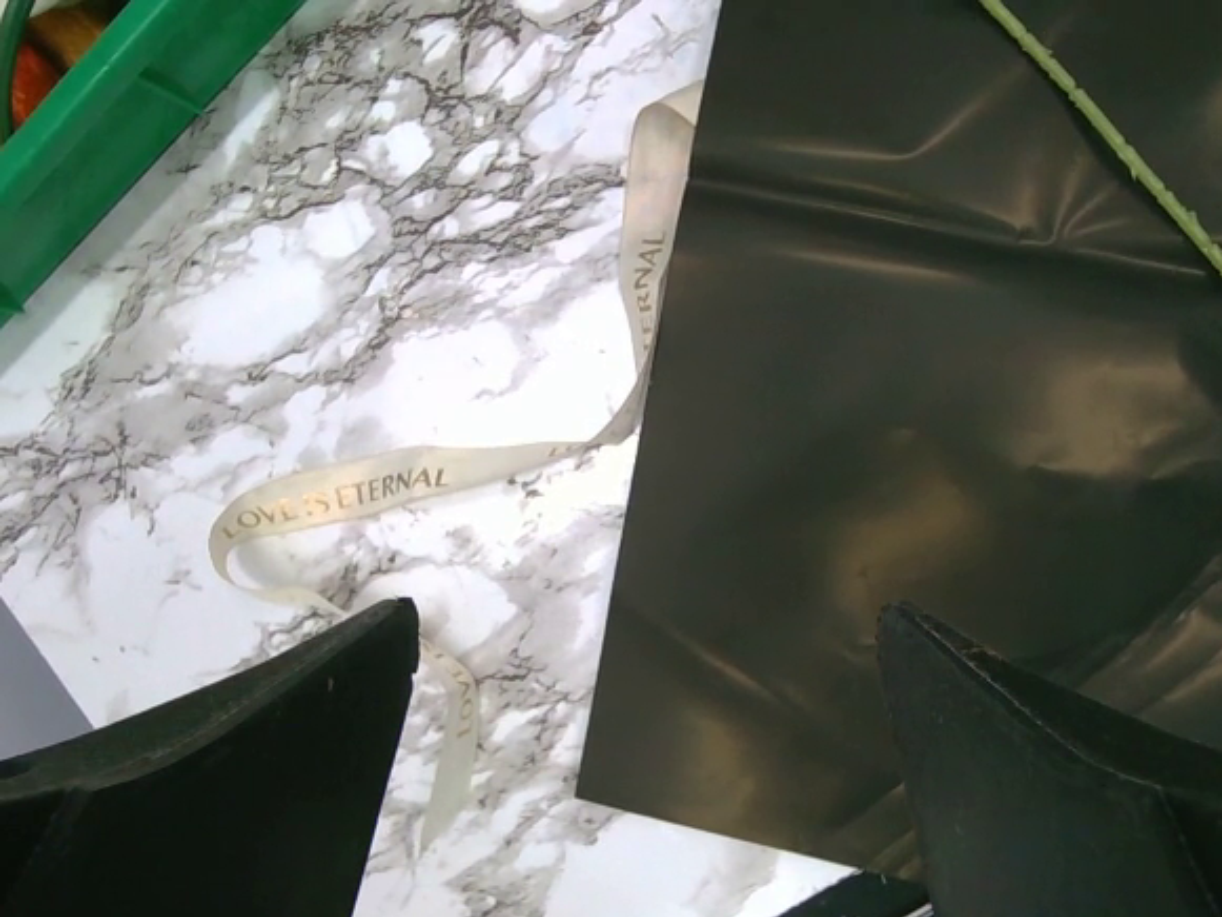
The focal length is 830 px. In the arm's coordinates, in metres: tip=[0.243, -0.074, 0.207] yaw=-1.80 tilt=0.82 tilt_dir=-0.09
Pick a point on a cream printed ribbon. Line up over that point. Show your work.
Cream printed ribbon: at (358, 488)
Going straight down, the gripper lands at: (732, 530)
Offset right in the image ≈ -0.165 m
Offset up in the image ≈ 0.017 m
Image right, in the arm's axes = (cos(yaw), sin(yaw)) = (cos(-1.80), sin(-1.80)) = (-0.227, -0.974)
Image up, in the arm's axes = (-sin(yaw), cos(yaw)) = (0.974, -0.227)
Move = offset right × image right + offset up × image up = -0.165 × (-0.227, -0.974) + 0.017 × (0.974, -0.227) = (0.054, 0.157) m
Goal = tip + move = (0.243, -0.074) + (0.054, 0.157) = (0.297, 0.083) m
Length of the move = √(0.054² + 0.157²) = 0.166 m
Lined up before moving (within 0.02 m)? 0.166 ≥ 0.02, so no
